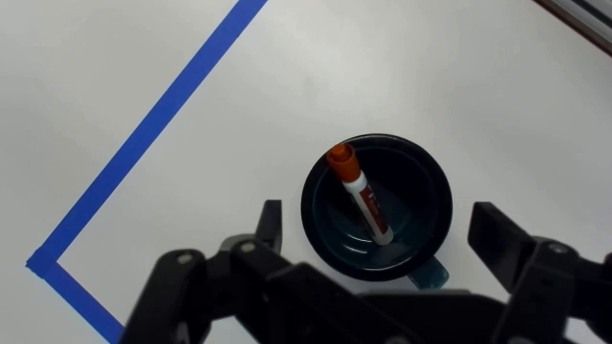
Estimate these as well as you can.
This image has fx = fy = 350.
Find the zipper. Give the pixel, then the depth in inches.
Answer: Not in frame
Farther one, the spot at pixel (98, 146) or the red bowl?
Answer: No red bowl in view
Does the photo show an orange cap? Reply YES or NO.
Answer: YES
In this image, is the marker over 5.8 inches away from the camera? Reply YES or NO.
Answer: YES
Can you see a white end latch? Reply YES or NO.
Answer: NO
